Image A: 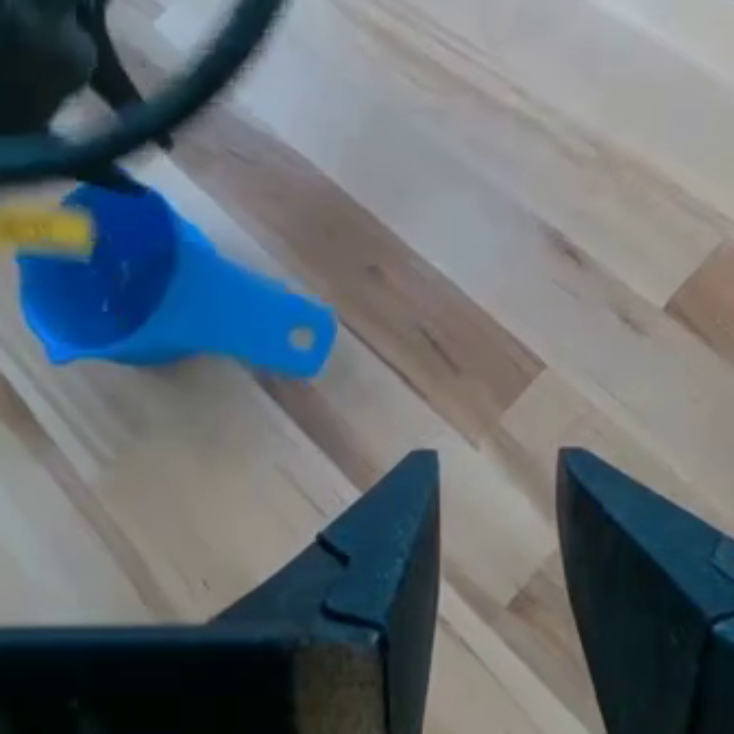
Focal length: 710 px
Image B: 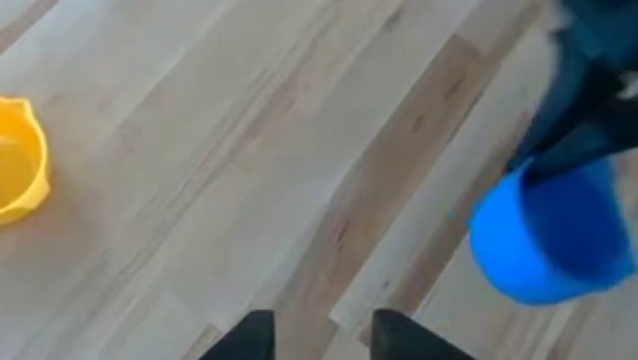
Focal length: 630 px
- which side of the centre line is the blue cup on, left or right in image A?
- left
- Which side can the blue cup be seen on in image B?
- right
